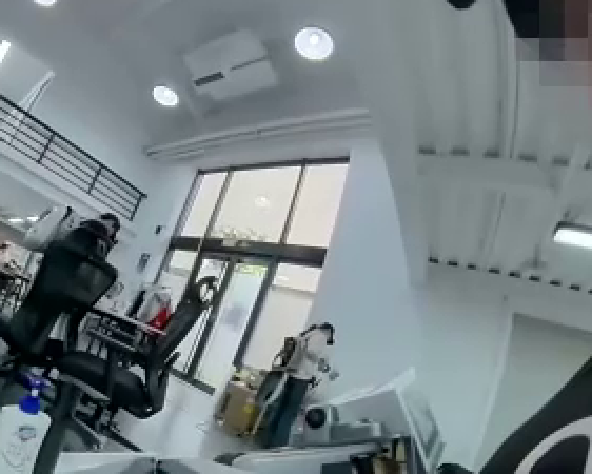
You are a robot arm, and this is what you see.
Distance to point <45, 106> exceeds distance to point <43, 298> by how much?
Seen from the camera, point <45, 106> lies further off than point <43, 298> by about 3.64 m.
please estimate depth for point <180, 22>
The range from the camera to point <180, 22> is 4.91 m.
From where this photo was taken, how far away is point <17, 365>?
The image puts point <17, 365> at a depth of 1.27 m.
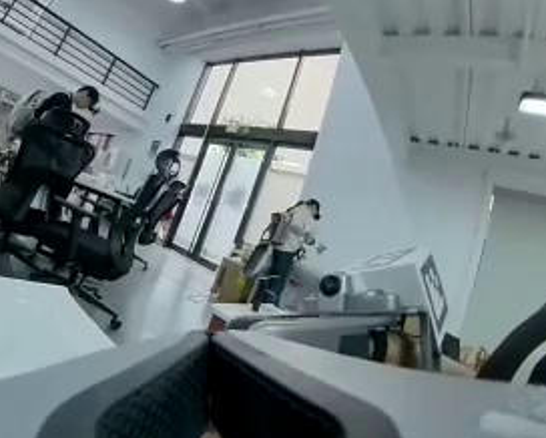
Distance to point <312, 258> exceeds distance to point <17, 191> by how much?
Seen from the camera, point <312, 258> lies further off than point <17, 191> by about 2.59 m.
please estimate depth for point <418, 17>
The range from the camera to point <418, 17> is 1.89 m.
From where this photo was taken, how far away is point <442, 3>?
The image puts point <442, 3> at a depth of 1.69 m.
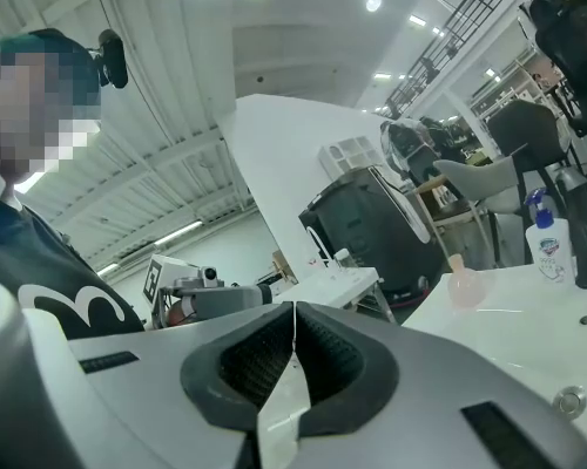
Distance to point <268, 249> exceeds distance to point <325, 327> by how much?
Seen from the camera, point <268, 249> lies further off than point <325, 327> by about 3.93 m.
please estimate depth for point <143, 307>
The range from the camera to point <143, 307> is 3.27 m.
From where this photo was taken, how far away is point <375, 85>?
The image puts point <375, 85> at a depth of 5.04 m.
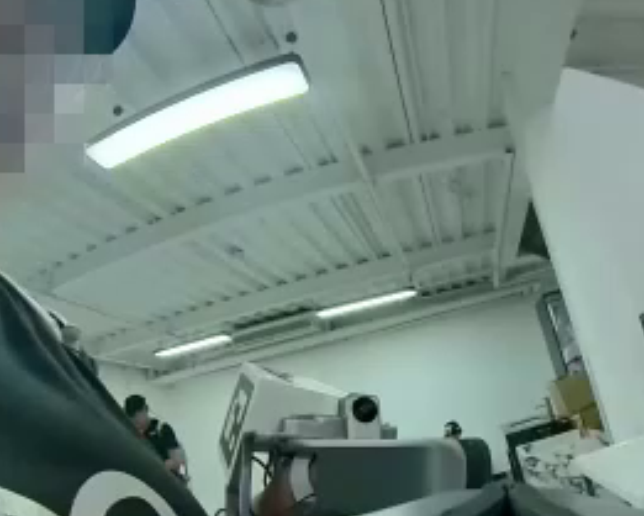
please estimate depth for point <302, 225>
The range from the camera to point <302, 225> is 3.42 m.
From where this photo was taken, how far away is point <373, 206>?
The image puts point <373, 206> at a depth of 3.04 m.
